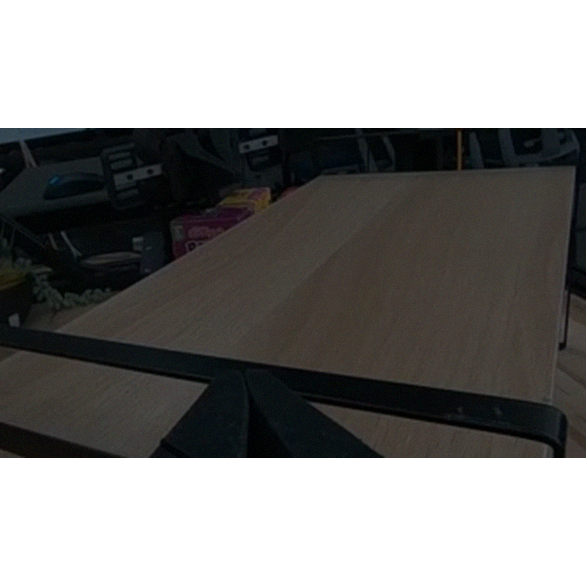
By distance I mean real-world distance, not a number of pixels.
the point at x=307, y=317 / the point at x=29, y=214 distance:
94.4 cm
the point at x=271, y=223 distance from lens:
40.2 cm
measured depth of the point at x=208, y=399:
8.9 cm
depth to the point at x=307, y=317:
25.6 cm
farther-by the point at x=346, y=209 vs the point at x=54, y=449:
25.1 cm
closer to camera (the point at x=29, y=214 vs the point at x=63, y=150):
the point at x=29, y=214
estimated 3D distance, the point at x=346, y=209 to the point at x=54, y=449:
29.3 cm
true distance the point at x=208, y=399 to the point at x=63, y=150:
374.1 cm
